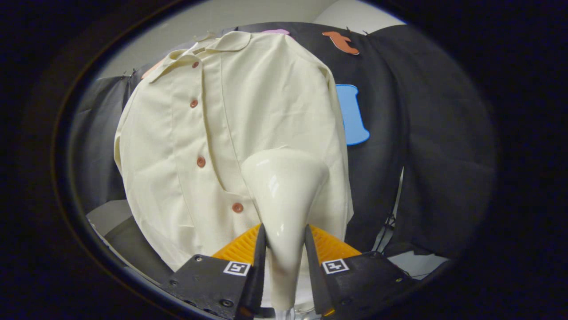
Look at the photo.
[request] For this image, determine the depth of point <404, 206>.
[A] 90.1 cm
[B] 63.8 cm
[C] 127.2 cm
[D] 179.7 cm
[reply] B
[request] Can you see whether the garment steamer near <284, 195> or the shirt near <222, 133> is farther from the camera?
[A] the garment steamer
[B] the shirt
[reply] B
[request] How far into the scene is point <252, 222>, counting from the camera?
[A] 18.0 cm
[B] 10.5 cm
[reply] A
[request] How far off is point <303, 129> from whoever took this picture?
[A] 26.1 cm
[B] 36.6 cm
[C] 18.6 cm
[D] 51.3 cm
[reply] C
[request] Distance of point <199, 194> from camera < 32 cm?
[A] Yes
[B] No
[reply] A
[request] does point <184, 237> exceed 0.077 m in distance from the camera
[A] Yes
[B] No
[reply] A
